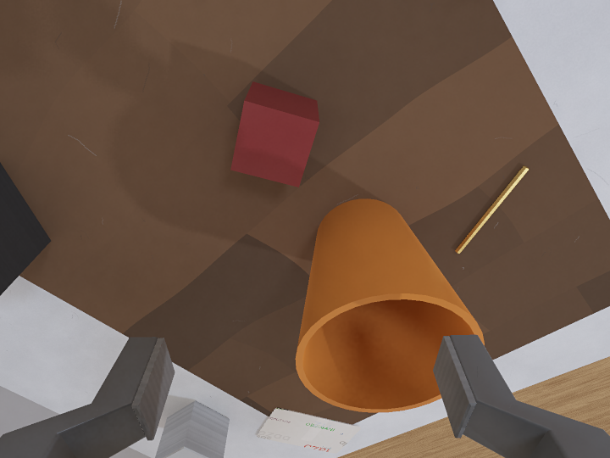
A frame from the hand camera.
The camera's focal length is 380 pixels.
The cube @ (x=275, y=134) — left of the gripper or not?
Yes
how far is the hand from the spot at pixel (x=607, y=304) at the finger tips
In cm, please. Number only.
25.4
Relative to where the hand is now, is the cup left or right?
right
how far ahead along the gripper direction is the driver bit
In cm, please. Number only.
10.5
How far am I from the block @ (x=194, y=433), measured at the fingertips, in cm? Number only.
24.1
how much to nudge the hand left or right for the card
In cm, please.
0.3 right
